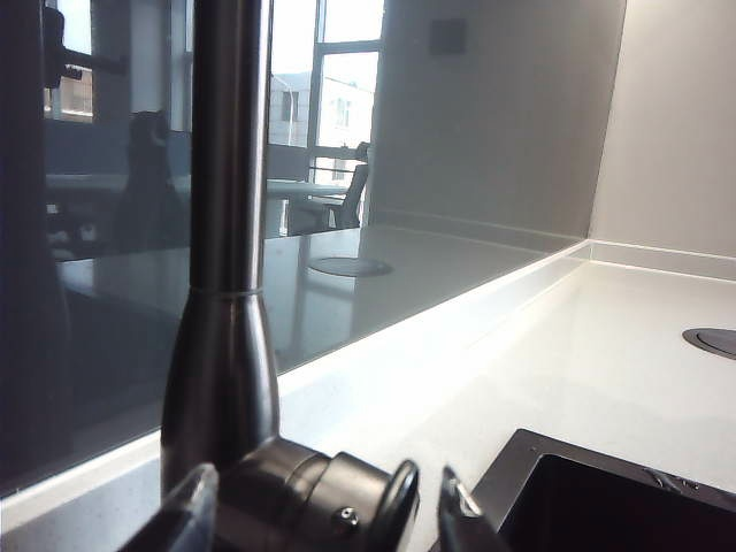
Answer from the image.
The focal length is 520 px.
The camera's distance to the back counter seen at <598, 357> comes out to 598 mm.
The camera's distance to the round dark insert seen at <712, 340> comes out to 682 mm.
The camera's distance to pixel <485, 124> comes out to 594 mm.
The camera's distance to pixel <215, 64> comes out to 155 mm.
